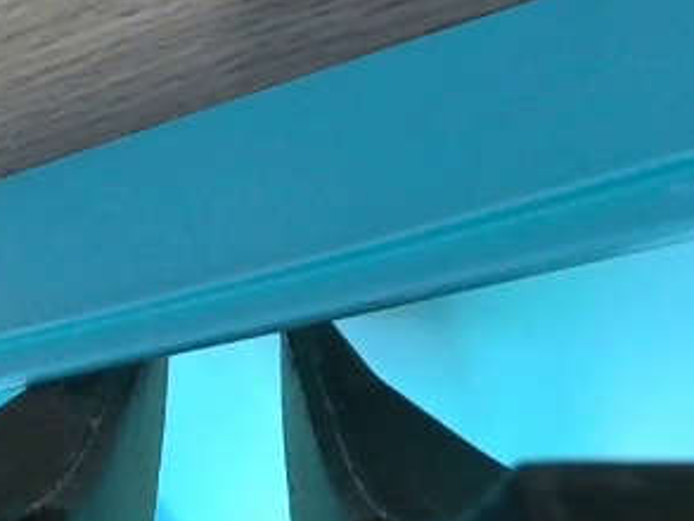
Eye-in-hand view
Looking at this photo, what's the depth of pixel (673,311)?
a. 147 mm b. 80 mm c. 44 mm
a
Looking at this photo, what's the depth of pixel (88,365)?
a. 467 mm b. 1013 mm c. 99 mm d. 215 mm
c
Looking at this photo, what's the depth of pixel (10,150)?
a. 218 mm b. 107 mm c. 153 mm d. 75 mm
c
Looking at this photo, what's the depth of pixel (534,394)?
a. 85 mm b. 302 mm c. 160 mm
c
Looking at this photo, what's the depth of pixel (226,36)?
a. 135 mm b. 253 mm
a
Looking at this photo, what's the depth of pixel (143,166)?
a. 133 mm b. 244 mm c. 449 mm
a
